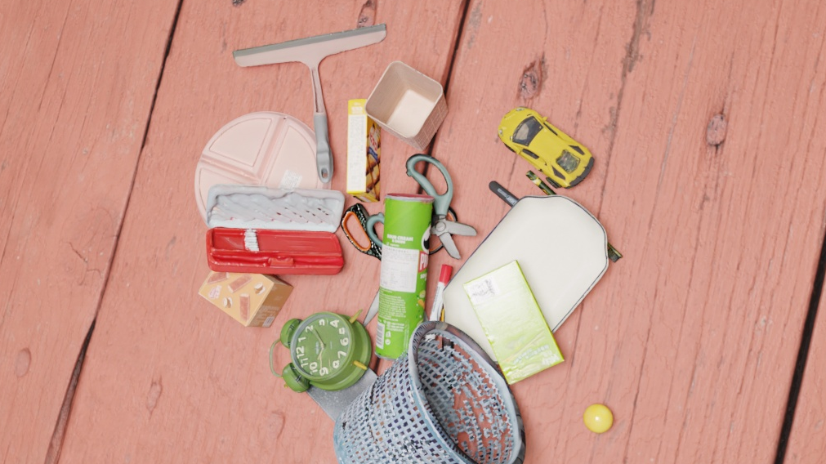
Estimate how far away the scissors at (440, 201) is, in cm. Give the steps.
Edge pixels: (436, 158), (378, 247)
Physical size across the view ≈ 15.6 cm
Size in pixels = sqrt((436 - 378)^2 + (247 - 158)^2) = 106 px
Focal length ≈ 750 px
Depth = focal length * physical size / size in pixels = 750 * 15.6 / 106 = 110.4 cm
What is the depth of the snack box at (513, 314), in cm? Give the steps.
Edge pixels: (489, 272), (536, 373)
Physical size across the view ≈ 15.7 cm
Size in pixels = sqrt((536 - 489)^2 + (373 - 272)^2) = 111 px
Depth = focal length * physical size / size in pixels = 750 * 15.7 / 111 = 106.1 cm
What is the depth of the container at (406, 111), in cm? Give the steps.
Edge pixels: (375, 84), (441, 124)
Physical size across the view ≈ 11.3 cm
Size in pixels = sqrt((441 - 375)^2 + (124 - 84)^2) = 77 px
Depth = focal length * physical size / size in pixels = 750 * 11.3 / 77 = 110.1 cm
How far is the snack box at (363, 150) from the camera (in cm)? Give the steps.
Edge pixels: (364, 99), (363, 202)
Physical size across the view ≈ 15.5 cm
Size in pixels = sqrt((364 - 363)^2 + (202 - 99)^2) = 103 px
Depth = focal length * physical size / size in pixels = 750 * 15.5 / 103 = 112.9 cm
